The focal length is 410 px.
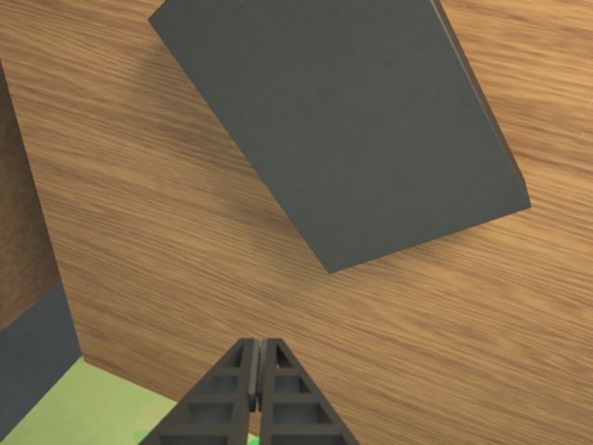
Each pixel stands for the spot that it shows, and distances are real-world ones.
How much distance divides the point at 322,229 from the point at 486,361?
0.218m

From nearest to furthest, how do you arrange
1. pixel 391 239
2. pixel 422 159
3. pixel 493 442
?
pixel 422 159, pixel 391 239, pixel 493 442

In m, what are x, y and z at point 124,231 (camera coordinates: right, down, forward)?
(-0.195, 0.010, 0.463)

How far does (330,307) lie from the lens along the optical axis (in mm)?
422

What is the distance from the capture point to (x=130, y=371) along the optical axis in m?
0.641

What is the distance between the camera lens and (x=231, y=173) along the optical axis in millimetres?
371

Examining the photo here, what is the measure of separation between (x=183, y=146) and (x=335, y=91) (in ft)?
0.561

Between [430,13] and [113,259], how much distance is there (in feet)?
1.427

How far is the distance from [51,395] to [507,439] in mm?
631

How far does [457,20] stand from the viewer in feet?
0.828

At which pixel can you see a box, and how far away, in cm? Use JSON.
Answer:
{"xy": [351, 117], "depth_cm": 26.4}

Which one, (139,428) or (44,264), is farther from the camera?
(44,264)

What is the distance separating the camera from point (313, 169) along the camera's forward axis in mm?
294

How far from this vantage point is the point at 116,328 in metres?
0.585

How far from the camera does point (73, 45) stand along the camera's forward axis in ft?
1.158

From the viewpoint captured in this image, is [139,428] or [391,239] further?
[139,428]

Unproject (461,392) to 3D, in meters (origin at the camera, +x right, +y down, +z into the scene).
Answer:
(0.172, 0.177, 0.426)

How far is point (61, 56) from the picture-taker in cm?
36.3
